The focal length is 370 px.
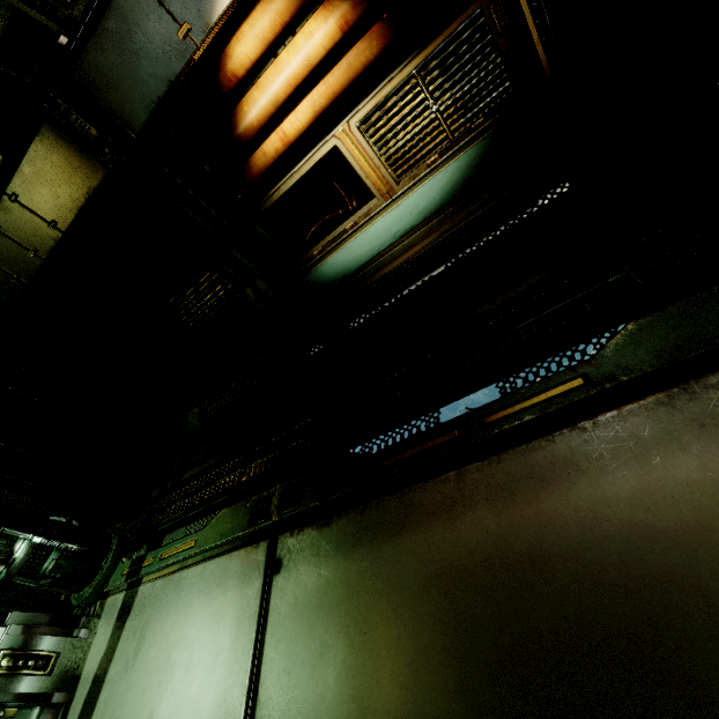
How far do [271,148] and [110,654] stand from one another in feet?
16.8

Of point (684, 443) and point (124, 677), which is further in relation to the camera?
point (124, 677)

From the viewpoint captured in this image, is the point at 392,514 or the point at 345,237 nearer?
the point at 392,514

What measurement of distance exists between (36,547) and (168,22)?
5.18 metres

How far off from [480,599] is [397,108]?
152 inches

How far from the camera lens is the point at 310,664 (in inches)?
84.3

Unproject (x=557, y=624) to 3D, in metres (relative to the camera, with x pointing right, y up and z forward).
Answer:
(0.83, -1.11, 1.53)

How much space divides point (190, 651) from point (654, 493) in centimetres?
331

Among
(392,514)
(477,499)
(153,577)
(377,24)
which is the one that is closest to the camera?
(477,499)

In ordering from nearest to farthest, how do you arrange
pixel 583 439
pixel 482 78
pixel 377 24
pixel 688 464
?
pixel 688 464 → pixel 583 439 → pixel 377 24 → pixel 482 78

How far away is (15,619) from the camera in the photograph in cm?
372

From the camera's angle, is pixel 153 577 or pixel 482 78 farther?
pixel 153 577

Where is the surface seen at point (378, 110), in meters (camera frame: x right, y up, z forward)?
(0.18, 2.38, 3.55)

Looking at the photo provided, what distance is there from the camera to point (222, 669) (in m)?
2.53

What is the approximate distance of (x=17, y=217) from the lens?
13.3 ft

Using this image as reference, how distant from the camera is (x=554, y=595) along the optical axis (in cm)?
159

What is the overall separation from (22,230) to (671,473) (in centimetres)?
603

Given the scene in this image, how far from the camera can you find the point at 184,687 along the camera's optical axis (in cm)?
267

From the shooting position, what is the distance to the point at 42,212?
13.2 feet

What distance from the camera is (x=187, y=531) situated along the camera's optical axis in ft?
13.0

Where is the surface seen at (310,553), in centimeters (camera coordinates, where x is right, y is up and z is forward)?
(-35, -137, 261)

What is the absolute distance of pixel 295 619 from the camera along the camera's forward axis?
2.38 m

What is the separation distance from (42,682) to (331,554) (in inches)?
137
